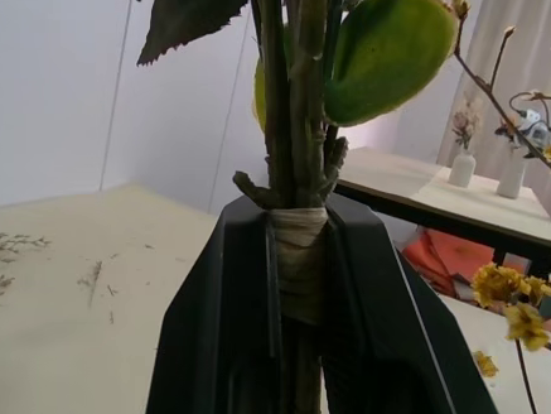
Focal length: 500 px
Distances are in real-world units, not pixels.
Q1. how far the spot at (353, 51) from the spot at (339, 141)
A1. It comes to 1.7 cm.

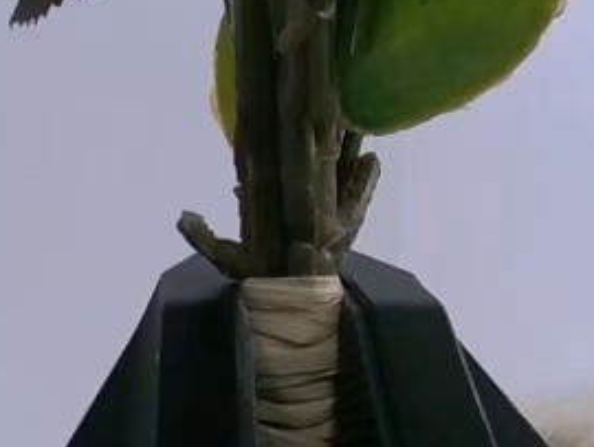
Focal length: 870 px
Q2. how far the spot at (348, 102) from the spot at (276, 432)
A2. It comes to 3.3 cm.

